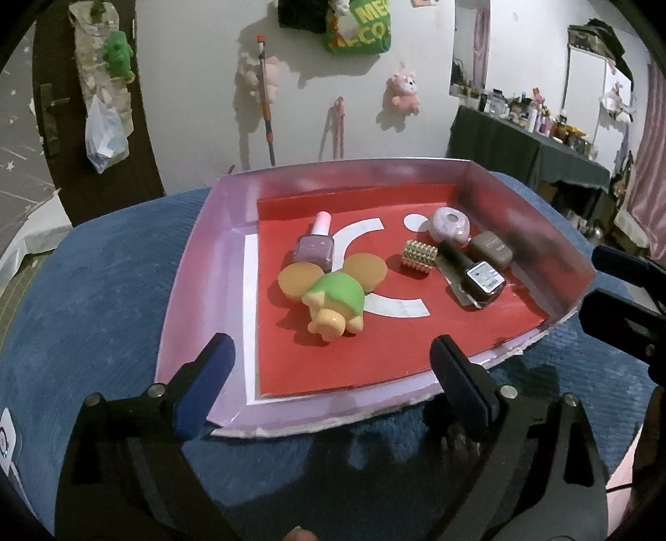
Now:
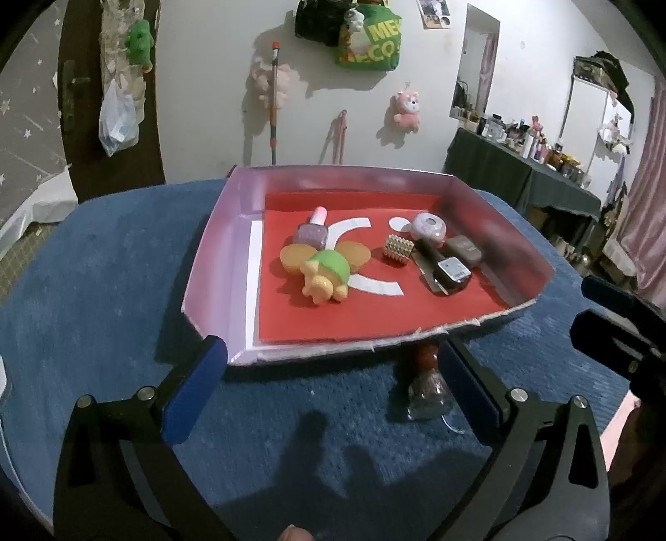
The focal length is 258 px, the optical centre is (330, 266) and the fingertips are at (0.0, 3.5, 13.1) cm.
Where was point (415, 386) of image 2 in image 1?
[450, 437]
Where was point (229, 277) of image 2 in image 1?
[221, 312]
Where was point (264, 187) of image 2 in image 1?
[257, 193]
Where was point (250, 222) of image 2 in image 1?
[244, 237]
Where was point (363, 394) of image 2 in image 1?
[388, 446]
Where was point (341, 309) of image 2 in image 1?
[357, 344]
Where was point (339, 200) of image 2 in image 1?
[343, 200]
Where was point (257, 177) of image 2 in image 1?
[247, 182]
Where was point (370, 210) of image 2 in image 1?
[380, 208]
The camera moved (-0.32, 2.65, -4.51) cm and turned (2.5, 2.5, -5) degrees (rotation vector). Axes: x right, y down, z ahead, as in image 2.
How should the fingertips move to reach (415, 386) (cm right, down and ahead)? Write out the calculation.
In image 1: (450, 437)
Lens distortion: too large to triangulate
Estimated depth ~ 15.4 cm
Right of the camera ~ 5.8 cm
Down from the camera ~ 8.2 cm
Offset = (right, down, depth) - fingertips = (5.8, 8.2, 15.4) - (0.0, 3.5, 13.1) = (5.8, 4.7, 2.3) cm
Between the fingers? no
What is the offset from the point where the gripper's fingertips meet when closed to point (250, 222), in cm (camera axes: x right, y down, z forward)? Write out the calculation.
In image 1: (244, 237)
Lens distortion: small
Corrected for the turn = (244, 237) rotated by (-2.5, -2.5, 5) degrees = (234, 240)
Parallax in y = 240 - 222 = 18 px
Pixels from centre = 240 - 266 = -26 px
Depth = (focal length * move down - pixels from centre * move ahead) / parallax = (258 * 2.65 - (-26) * (-4.51)) / 18 = (683.7 - 117.26) / 18 = 566.44 / 18 = 31.5 cm
Right of the camera ~ -10.2 cm
Down from the camera ~ -5.6 cm
Offset = (right, down, depth) - fingertips = (-10.2, -5.6, 31.5) - (0.0, 3.5, 13.1) = (-10.2, -9.1, 18.4) cm
Between the fingers? no
